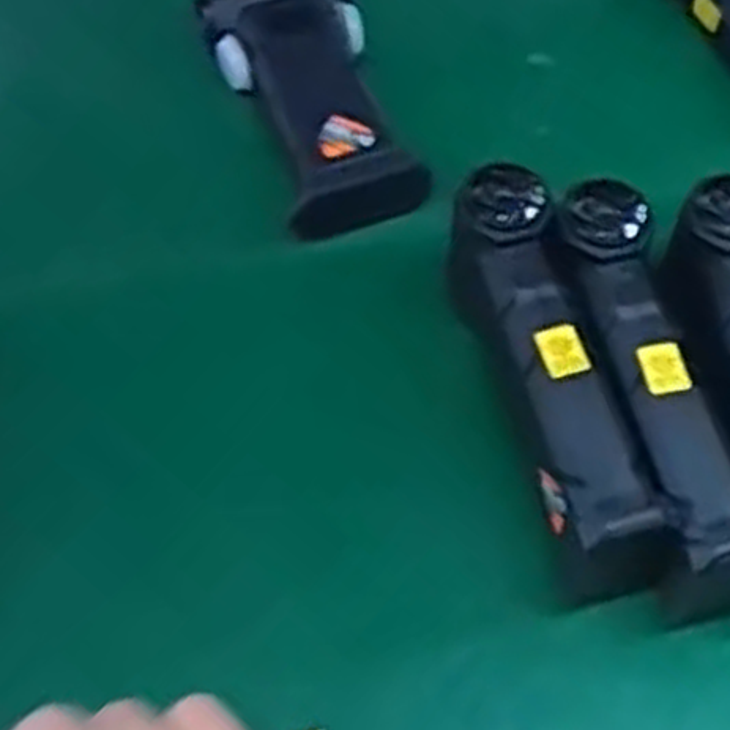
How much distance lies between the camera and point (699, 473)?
16.14 inches

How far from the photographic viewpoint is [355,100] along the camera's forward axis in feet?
1.783

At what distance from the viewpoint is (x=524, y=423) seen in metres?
0.437

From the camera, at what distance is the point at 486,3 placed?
0.958 meters

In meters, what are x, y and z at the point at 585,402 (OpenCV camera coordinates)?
(0.078, 0.013, 0.426)

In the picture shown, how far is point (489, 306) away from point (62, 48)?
76.6cm

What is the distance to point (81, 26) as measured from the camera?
1044 millimetres

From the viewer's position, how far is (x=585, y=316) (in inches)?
17.36

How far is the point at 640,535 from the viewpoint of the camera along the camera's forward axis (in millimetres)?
403

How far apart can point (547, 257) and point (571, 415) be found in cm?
6.3

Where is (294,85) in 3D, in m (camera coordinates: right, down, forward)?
(-0.033, -0.128, 0.552)

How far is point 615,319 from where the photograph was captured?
43.9cm

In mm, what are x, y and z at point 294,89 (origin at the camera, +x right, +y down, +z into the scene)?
(-33, -126, 551)

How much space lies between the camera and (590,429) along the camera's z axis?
42.0 centimetres

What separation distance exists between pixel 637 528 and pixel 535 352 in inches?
2.85

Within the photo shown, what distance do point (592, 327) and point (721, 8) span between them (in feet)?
0.805

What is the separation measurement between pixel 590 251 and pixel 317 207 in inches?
5.37

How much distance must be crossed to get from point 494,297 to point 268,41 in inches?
7.90
